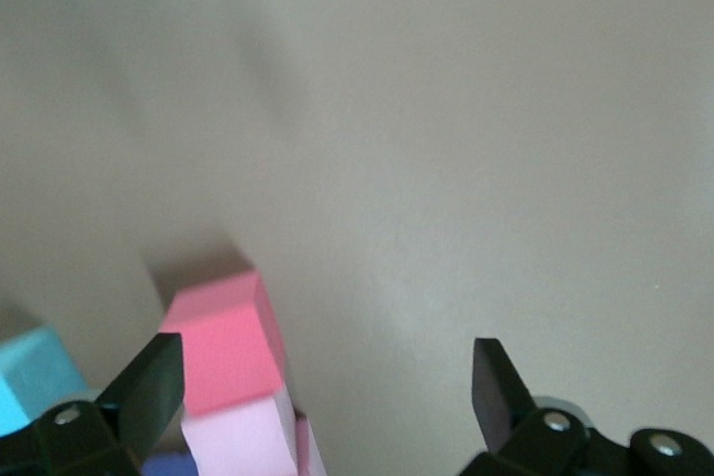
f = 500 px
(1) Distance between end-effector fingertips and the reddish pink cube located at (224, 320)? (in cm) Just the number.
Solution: 14.2
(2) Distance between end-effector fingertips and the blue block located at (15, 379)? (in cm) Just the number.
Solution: 23.2
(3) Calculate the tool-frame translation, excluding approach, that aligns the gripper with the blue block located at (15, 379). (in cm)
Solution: 19.1 left, then 6.7 down
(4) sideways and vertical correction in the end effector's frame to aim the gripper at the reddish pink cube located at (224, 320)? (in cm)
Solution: 6.9 left, then 3.2 down
